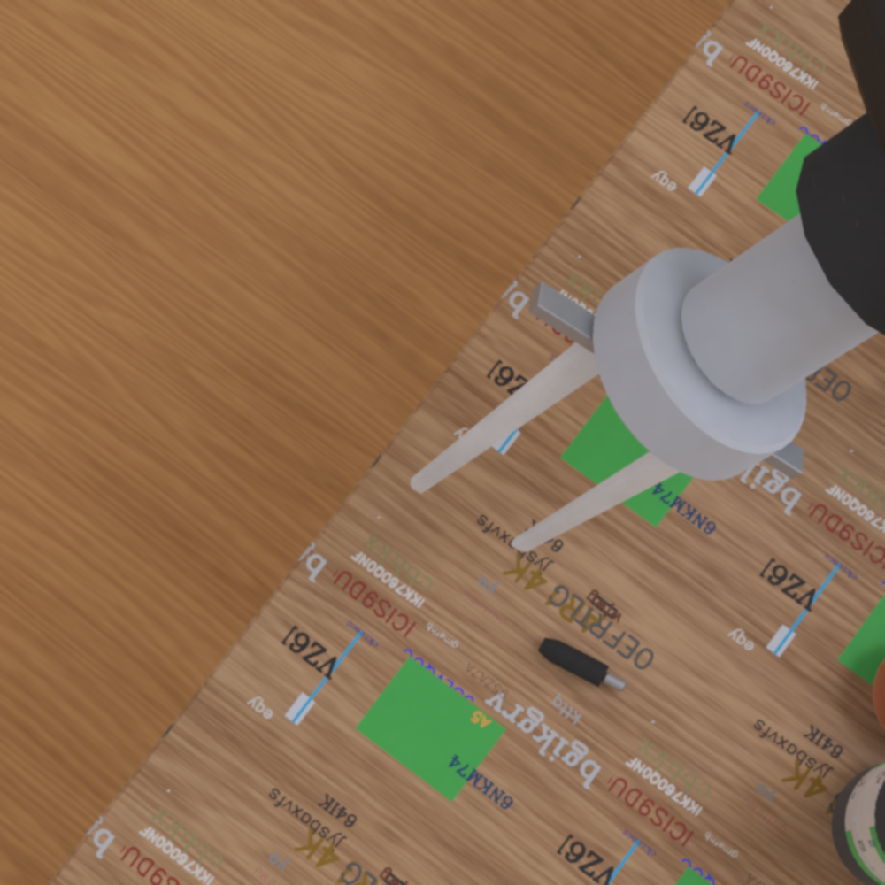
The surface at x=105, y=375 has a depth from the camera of seventy inches.
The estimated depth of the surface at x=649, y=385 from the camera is twenty-nine inches.
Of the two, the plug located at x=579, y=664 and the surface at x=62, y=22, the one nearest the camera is the plug located at x=579, y=664.
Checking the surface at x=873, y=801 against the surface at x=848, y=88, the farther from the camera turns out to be the surface at x=848, y=88.
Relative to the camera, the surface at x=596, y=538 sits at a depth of forty-one inches.
